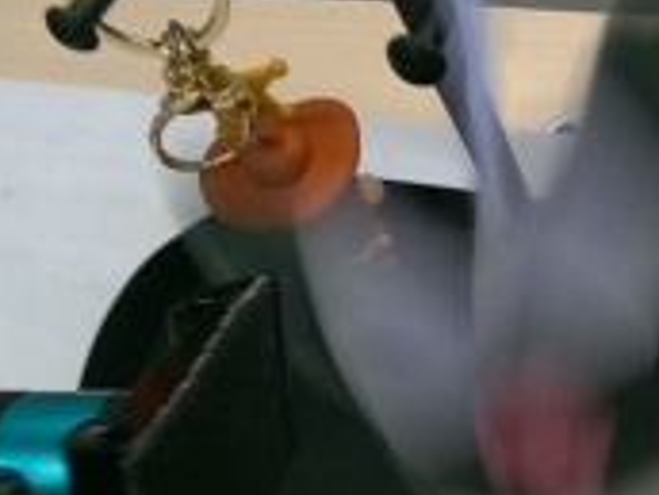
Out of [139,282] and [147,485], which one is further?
[139,282]

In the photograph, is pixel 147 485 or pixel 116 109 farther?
pixel 116 109

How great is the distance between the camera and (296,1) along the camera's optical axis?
0.443 m

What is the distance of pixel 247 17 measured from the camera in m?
0.448

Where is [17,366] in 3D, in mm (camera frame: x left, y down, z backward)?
(127, 50, -374)

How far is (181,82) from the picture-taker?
7.35 inches

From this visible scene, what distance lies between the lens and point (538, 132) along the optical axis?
0.340 m

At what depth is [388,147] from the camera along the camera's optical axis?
353 mm

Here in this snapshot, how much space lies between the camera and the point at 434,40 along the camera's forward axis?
120 millimetres

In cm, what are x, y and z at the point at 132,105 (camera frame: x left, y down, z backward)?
(9.2, -6.8, -43.0)

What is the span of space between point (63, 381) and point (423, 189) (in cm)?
16.8

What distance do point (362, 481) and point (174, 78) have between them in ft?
0.521

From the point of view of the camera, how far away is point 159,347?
342 mm

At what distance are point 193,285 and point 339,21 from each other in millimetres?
156

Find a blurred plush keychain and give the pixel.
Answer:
(637,412)

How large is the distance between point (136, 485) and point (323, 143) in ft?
0.464

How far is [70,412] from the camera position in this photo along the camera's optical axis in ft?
0.270
